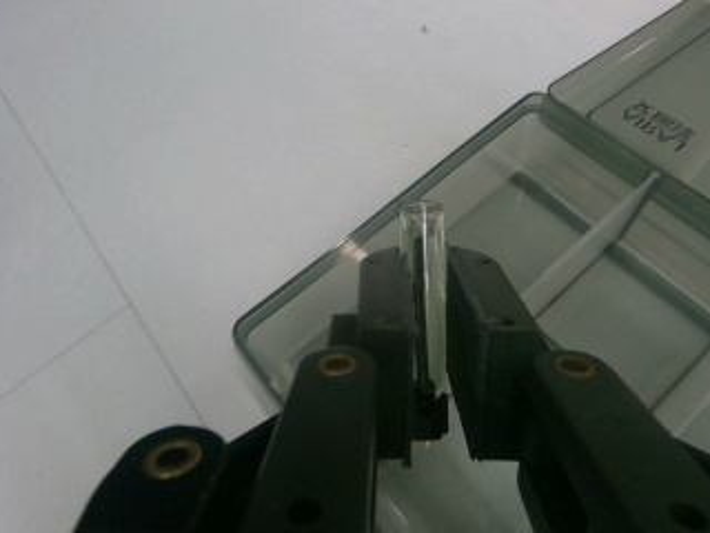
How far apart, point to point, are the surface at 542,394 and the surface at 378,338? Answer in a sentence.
A straight line from the surface at 542,394 to the surface at 378,338 would be 2.5 centimetres long.
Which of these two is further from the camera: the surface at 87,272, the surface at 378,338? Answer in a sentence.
Measured from the camera, the farther of the surface at 87,272 and the surface at 378,338 is the surface at 87,272.
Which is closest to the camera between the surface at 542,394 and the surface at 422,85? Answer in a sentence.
Comparing the surface at 542,394 with the surface at 422,85, the nearer to the camera is the surface at 542,394.
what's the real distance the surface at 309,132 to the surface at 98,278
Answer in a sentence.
In the real scene, the surface at 309,132 and the surface at 98,278 are separated by 11.0 centimetres, point to point.
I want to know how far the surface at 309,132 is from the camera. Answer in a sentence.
The estimated depth of the surface at 309,132 from the camera is 22.3 centimetres.
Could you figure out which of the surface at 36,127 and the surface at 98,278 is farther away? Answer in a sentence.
Ranking the surface at 36,127 and the surface at 98,278 by depth, the farther comes out as the surface at 36,127.
